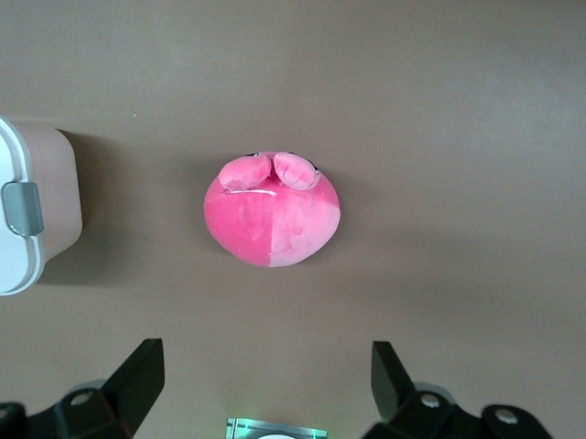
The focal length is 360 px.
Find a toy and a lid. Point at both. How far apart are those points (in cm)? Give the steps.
Toy: pixel (271, 208), depth ≈ 43.0 cm
Lid: pixel (21, 217), depth ≈ 41.4 cm
Difference across the image ≈ 29.5 cm
Depth difference = 43.0 - 41.4 = 1.6 cm
Total distance = sqrt(difference across the image^2 + depth difference^2) = sqrt(29.5^2 + 1.6^2) = 29.5 cm
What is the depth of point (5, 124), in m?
0.40
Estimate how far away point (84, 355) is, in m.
0.65
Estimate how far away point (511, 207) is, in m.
0.56
